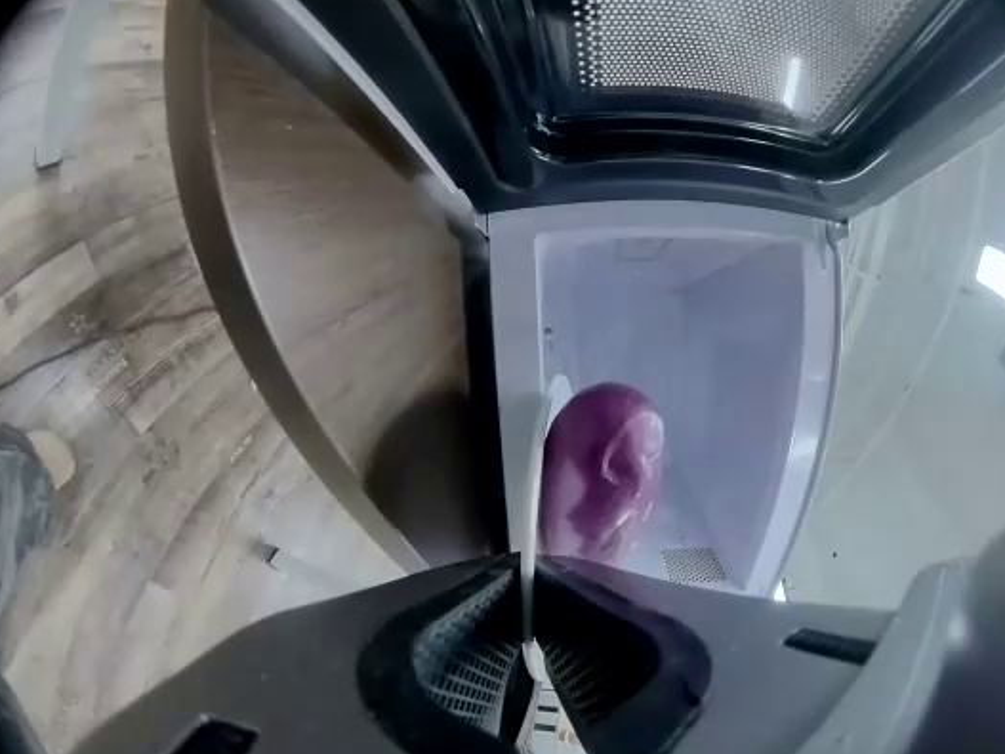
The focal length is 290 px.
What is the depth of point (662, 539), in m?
0.277
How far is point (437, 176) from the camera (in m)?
0.115
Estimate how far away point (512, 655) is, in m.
0.093
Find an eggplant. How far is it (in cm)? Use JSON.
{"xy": [597, 474], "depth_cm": 12.4}
